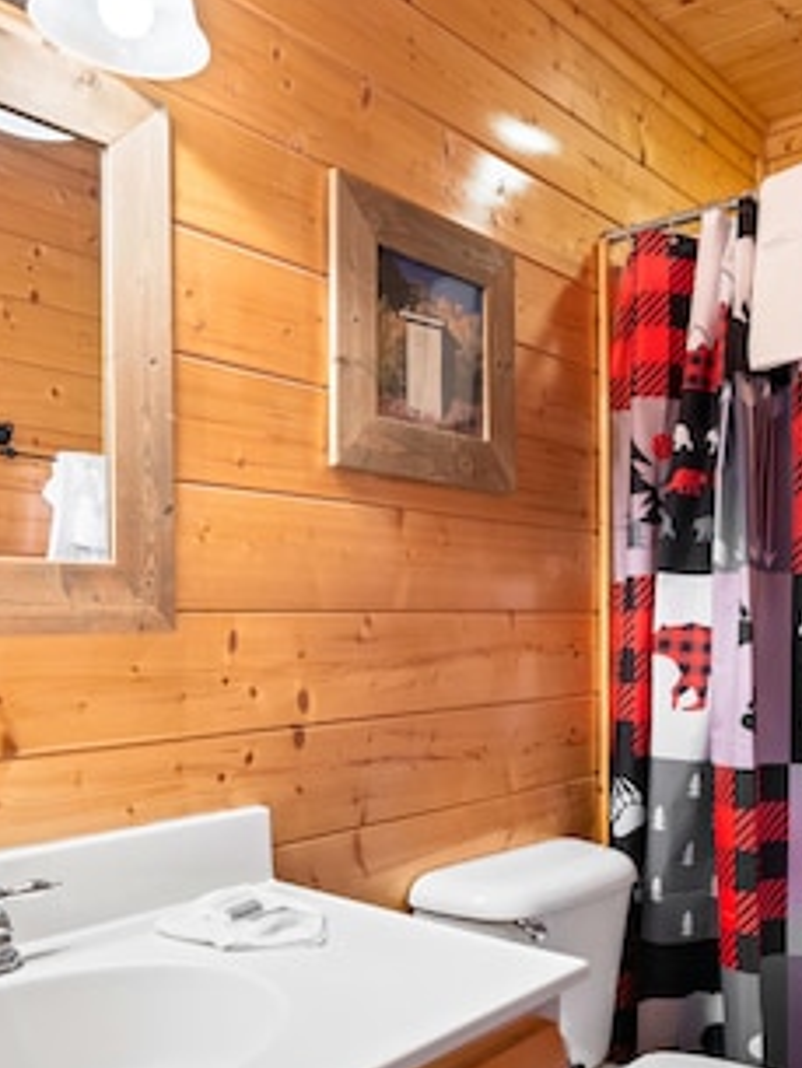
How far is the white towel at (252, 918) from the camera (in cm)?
113.4
